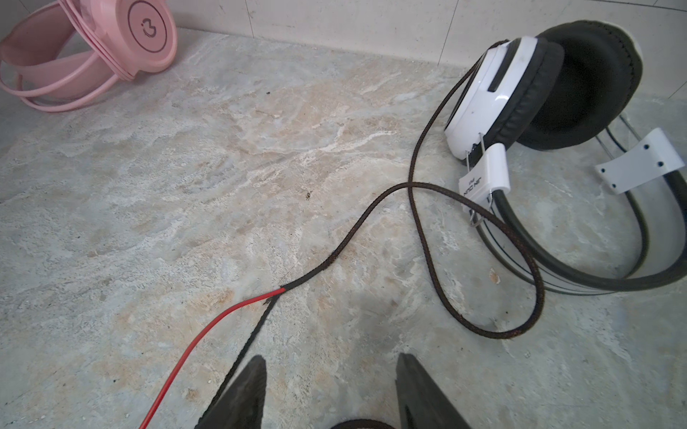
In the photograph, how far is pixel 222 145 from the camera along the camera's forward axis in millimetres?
281

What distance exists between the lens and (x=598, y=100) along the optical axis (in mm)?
208

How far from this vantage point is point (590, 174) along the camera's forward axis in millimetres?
250

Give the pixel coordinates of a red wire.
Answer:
(208, 327)

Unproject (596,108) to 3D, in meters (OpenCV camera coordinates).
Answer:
(0.231, -0.100, 0.211)

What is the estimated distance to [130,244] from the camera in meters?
0.22

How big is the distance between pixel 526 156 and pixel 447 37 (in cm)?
22.1

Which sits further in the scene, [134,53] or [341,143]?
[134,53]

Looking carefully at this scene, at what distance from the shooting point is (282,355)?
0.17 m

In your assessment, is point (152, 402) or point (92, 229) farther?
point (92, 229)

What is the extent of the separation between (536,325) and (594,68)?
0.667 feet

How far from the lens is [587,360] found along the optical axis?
0.17 m

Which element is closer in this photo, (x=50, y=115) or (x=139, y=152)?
(x=139, y=152)

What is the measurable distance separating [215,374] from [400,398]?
0.14m

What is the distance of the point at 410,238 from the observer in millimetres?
217

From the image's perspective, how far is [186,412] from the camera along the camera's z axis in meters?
0.16

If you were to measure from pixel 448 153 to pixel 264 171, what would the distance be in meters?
0.20

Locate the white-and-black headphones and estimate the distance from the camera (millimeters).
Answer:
[520,96], 181 millimeters

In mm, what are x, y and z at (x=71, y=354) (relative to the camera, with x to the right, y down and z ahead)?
(-190, 85, 176)
